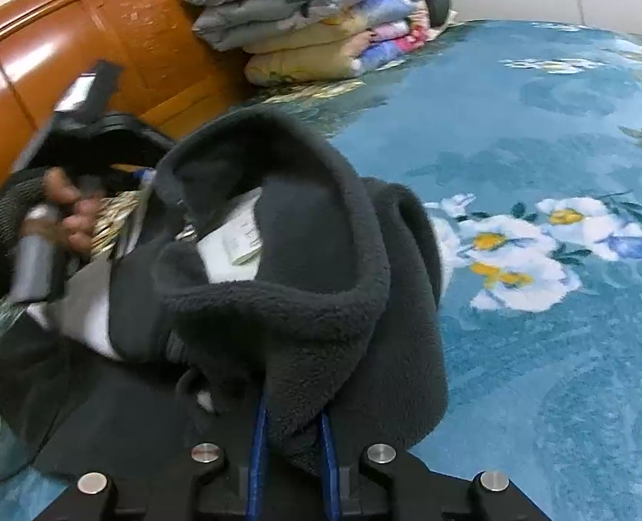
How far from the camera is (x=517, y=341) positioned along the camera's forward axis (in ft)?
0.626

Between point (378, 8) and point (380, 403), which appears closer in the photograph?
point (380, 403)

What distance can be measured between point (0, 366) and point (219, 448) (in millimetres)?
268

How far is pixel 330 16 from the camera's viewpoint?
0.691m

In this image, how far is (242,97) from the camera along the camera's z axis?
1004 mm

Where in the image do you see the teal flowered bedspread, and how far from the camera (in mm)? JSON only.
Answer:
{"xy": [584, 342], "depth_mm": 171}

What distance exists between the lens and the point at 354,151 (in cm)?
46.7

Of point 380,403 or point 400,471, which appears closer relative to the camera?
point 400,471

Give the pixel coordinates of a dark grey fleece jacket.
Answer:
(311, 294)

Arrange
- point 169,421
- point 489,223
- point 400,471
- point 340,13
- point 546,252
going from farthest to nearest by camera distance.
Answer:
point 340,13, point 489,223, point 546,252, point 169,421, point 400,471

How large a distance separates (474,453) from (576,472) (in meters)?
0.055

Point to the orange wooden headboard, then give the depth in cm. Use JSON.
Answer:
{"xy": [9, 70], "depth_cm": 53.0}

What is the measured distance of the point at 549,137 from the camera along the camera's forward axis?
34.8 cm

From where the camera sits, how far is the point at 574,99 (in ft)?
1.327

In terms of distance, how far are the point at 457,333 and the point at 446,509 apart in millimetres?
160

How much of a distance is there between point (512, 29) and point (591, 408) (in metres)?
1.200

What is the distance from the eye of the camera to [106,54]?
27.22 inches

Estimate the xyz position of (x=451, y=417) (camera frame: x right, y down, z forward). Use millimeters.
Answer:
(69, 80, 172)

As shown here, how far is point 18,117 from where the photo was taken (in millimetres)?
571

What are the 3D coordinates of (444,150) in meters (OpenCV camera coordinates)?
(0.141, -0.125, 0.395)
